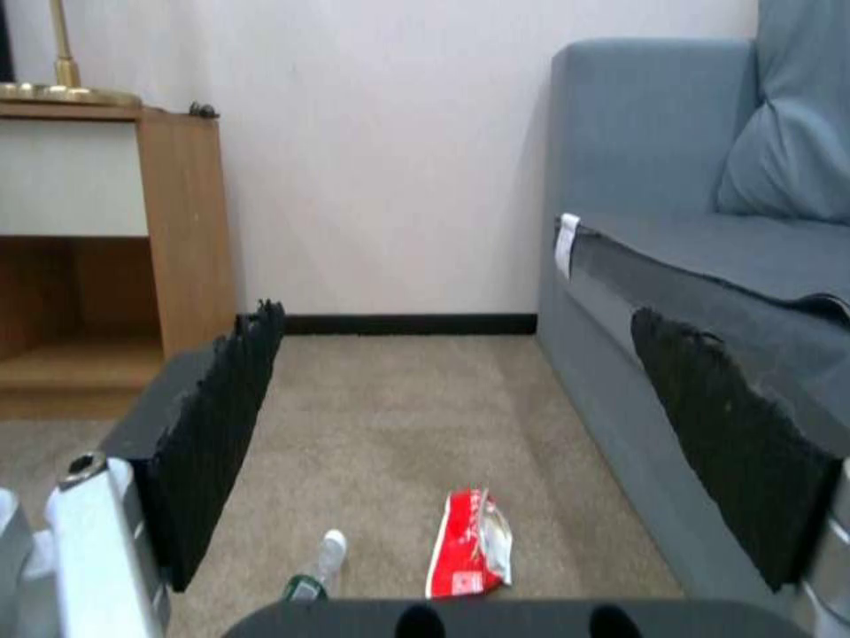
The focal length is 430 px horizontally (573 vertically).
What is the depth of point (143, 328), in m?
1.058
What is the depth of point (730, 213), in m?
0.975
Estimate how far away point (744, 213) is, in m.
0.948
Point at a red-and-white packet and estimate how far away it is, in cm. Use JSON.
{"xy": [468, 554], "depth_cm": 56.8}
